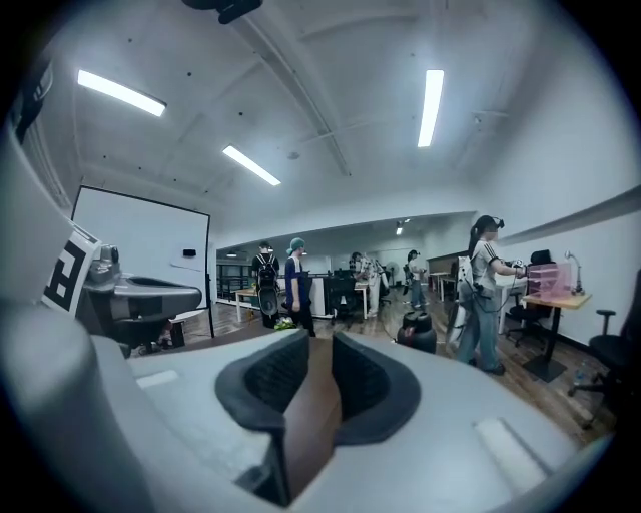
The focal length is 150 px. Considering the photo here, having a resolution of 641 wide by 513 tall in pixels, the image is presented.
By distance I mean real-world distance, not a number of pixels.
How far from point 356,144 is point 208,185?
13.389 feet

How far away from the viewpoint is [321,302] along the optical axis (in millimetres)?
3414

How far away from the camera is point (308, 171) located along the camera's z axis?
332.5 cm

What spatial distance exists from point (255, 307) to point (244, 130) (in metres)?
4.25

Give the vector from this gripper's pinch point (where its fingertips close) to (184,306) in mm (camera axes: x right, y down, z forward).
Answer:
(-161, 4, 34)

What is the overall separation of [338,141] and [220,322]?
460.7cm

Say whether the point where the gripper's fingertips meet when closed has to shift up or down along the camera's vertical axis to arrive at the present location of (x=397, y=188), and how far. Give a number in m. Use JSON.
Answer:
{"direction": "up", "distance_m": 1.549}

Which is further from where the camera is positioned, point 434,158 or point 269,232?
point 269,232

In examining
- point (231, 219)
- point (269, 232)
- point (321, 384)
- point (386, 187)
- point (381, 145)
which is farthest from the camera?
point (231, 219)

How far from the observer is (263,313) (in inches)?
91.89

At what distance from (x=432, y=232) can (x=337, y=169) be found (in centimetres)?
386.3

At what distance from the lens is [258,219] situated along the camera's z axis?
4364 millimetres

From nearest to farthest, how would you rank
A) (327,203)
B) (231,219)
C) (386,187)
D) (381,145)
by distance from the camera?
(381,145) → (386,187) → (327,203) → (231,219)

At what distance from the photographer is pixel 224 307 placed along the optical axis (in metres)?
4.62

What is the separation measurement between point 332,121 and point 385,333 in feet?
11.74

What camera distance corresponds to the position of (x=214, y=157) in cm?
253.1

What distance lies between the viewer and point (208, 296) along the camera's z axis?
1196mm

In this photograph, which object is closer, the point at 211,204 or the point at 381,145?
the point at 381,145

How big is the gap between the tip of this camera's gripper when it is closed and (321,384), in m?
0.48

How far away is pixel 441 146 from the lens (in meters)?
2.03

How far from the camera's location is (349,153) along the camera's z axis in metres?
2.65

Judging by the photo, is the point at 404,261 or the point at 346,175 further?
the point at 404,261

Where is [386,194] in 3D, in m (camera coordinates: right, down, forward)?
(1.334, -1.375, 2.963)

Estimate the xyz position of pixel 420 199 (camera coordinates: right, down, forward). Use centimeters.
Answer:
(196.6, -121.0, 267.1)

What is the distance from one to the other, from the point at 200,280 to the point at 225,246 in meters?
4.57

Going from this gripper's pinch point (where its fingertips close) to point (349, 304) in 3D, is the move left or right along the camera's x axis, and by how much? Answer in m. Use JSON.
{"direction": "right", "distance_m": 0.499}

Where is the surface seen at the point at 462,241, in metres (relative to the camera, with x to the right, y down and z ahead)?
(3.721, -0.465, 3.223)
